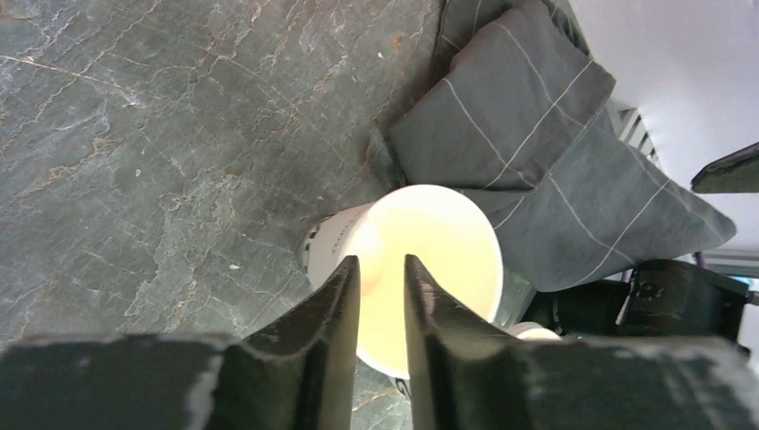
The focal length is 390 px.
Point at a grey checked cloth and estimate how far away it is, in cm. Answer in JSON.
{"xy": [504, 136], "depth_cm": 30.5}
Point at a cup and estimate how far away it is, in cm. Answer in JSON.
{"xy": [425, 223], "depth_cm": 20.6}
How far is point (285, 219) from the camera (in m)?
0.26
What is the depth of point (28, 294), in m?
0.19
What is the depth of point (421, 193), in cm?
18.2
